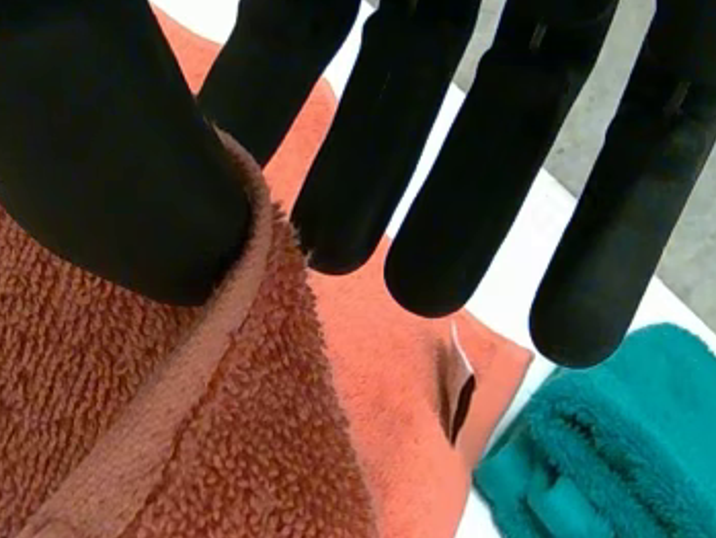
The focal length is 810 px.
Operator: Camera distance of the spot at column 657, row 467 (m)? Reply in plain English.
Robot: Depth: 0.274 m.
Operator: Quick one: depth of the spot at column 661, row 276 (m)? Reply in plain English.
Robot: Looks like 0.641 m.
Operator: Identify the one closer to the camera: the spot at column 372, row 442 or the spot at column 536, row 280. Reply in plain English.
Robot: The spot at column 372, row 442 is closer to the camera.
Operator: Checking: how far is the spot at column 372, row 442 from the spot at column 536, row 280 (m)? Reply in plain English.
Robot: Estimated: 0.224 m.
